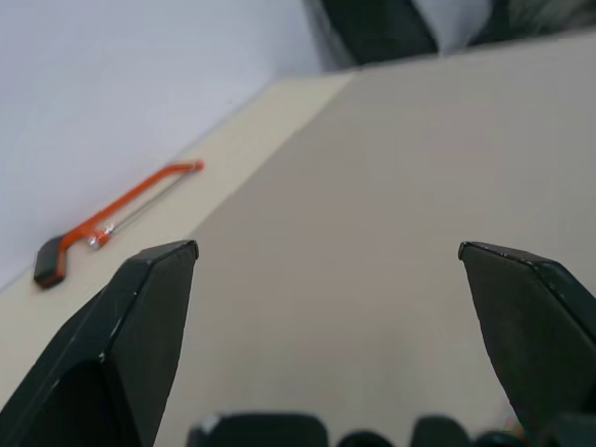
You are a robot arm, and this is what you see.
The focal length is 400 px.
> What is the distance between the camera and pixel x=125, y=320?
2.5in.
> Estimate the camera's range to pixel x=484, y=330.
3.7in.
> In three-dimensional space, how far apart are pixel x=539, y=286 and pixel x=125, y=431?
2.9in.
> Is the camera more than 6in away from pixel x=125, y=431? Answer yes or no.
No.
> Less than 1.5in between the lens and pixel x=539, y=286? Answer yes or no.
No.
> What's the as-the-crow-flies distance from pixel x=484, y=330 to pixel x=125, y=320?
3.0in.
